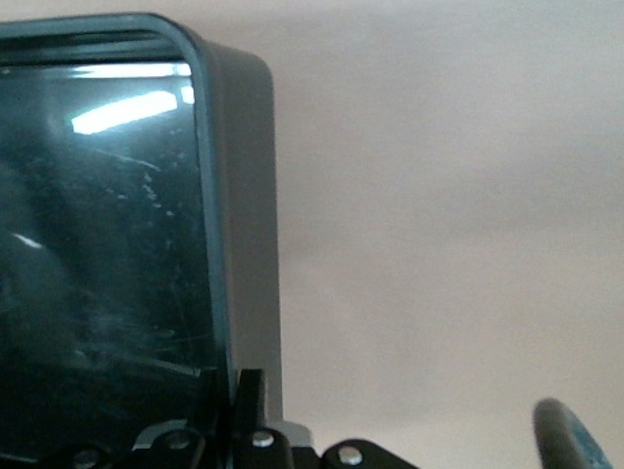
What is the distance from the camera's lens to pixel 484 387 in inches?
13.80

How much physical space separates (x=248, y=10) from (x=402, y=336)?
0.21m

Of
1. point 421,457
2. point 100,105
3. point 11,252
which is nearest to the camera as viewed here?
point 100,105

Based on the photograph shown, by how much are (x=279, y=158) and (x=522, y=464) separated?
26.5 centimetres

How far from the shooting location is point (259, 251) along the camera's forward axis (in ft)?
0.57

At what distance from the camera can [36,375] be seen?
0.30 m

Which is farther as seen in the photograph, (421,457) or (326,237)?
(421,457)

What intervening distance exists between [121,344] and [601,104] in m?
0.29

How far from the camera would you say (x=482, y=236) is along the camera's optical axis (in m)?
0.31

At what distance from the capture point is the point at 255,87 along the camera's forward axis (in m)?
0.20

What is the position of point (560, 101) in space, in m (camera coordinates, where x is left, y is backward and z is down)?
(-0.131, -0.285, -0.070)

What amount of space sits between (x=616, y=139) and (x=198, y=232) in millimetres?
229

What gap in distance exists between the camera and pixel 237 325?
0.15 metres

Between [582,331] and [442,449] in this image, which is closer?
[582,331]

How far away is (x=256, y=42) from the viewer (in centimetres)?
26.3

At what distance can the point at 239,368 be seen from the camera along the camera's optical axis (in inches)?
5.97

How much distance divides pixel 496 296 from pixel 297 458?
0.24 m

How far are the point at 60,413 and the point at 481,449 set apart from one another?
0.27 m

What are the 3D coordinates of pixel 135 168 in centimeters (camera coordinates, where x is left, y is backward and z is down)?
(8.4, -24.3, -3.1)

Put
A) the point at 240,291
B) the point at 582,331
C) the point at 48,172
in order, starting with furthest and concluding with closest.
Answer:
1. the point at 582,331
2. the point at 48,172
3. the point at 240,291

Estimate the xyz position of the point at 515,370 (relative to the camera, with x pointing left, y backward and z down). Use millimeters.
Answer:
(-127, -346, 85)

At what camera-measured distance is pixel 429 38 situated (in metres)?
0.27

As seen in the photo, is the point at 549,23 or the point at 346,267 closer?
the point at 549,23
